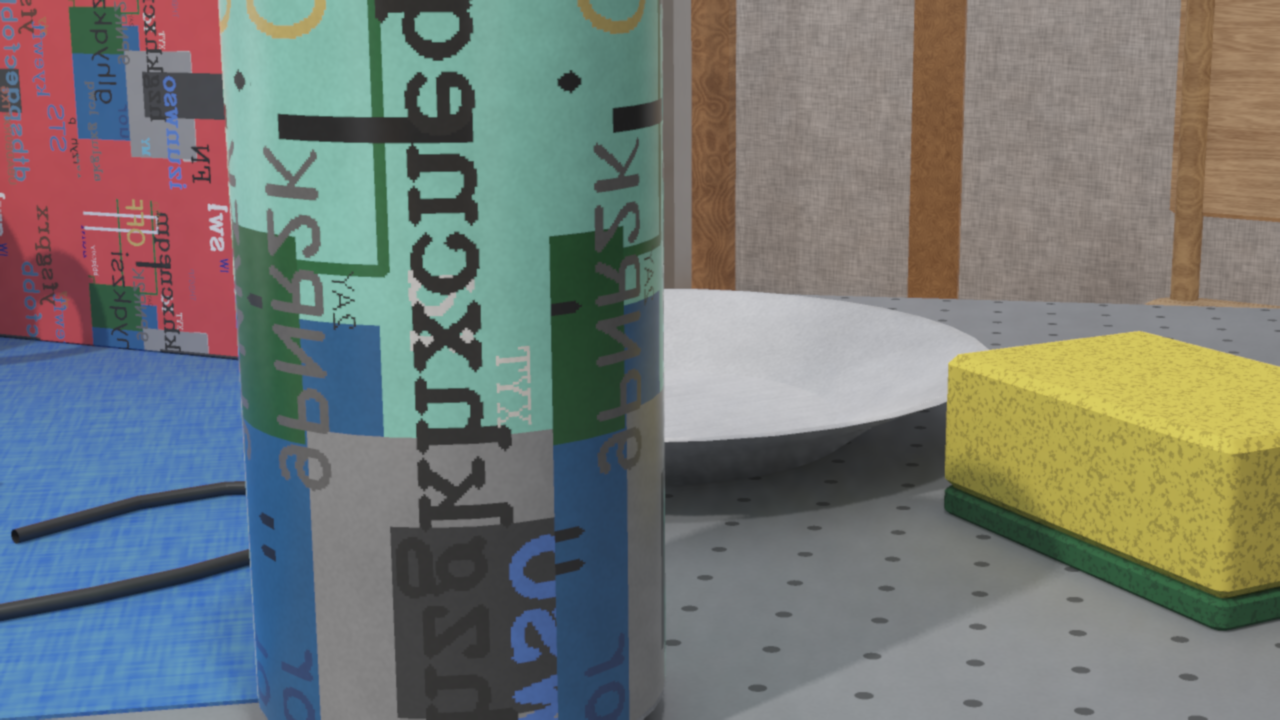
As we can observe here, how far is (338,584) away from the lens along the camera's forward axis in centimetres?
26.7

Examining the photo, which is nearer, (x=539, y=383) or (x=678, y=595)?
(x=539, y=383)

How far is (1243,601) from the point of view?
1.100ft

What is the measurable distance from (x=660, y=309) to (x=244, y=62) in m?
0.072

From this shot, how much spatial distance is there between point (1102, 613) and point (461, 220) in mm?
159

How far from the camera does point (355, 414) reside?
0.260m

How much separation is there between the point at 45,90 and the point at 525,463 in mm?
362

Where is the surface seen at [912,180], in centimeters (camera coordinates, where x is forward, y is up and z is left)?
(235.3, 22.9, -34.8)

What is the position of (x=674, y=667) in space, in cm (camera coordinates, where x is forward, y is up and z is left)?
(32.1, -5.4, -0.6)

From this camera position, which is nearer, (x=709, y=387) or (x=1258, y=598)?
(x=1258, y=598)

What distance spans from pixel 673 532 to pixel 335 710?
0.134 meters

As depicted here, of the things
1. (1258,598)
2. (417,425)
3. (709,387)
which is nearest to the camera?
(417,425)

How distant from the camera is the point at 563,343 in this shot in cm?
26.2

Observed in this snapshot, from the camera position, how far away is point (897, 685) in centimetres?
31.2

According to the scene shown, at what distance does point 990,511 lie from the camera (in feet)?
1.283

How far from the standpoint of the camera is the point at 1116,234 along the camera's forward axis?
3.900 metres

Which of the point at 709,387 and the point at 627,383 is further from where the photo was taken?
the point at 709,387

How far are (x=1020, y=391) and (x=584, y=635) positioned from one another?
14.0 centimetres

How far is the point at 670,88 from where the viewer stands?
9.914 ft

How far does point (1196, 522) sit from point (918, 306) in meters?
0.309

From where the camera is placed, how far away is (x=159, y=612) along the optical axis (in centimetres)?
34.7

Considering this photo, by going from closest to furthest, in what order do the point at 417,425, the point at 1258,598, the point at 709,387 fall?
1. the point at 417,425
2. the point at 1258,598
3. the point at 709,387

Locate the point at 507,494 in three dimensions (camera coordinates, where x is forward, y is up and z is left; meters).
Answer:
(0.262, -0.019, 0.019)
